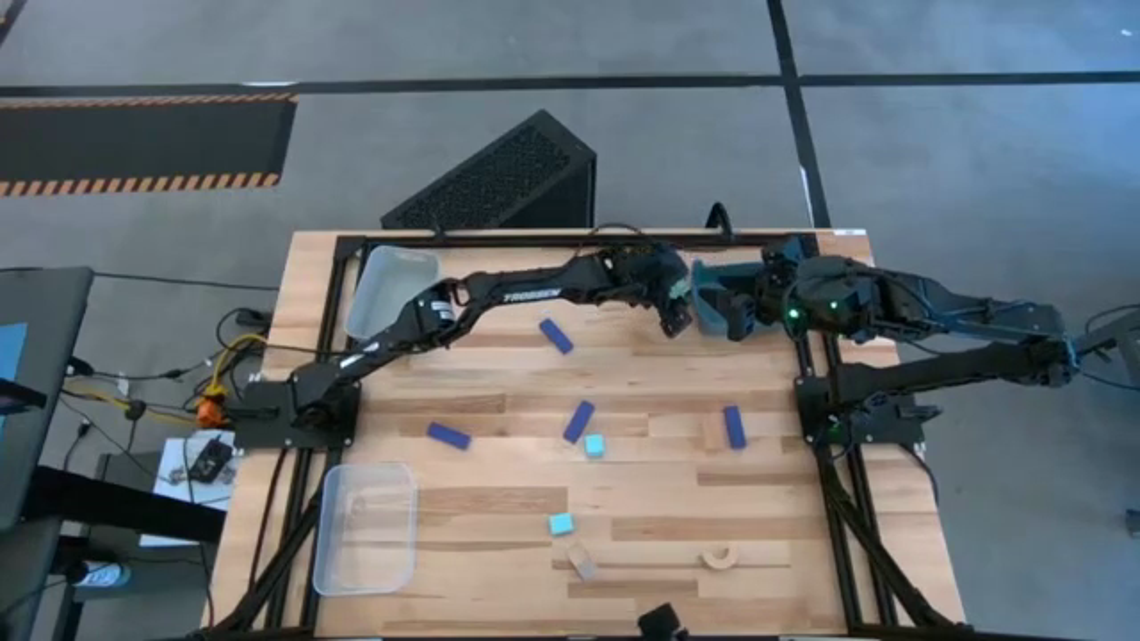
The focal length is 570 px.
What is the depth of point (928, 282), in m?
0.66
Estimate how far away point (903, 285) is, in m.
0.65
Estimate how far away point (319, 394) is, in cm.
89.3
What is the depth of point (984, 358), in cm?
78.2
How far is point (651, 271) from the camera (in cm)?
90.1
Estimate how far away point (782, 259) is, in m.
0.69
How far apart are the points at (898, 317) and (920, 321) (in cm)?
2.2
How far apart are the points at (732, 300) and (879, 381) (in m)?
0.35
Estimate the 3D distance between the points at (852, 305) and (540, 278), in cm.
42.7
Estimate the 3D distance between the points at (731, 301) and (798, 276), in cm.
10.1
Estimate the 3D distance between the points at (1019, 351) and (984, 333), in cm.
12.9
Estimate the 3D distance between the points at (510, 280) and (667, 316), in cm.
30.4
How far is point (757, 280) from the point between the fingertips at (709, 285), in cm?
6.6
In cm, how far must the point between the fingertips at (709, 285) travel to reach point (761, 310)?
9.8
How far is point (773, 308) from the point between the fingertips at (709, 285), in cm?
11.2
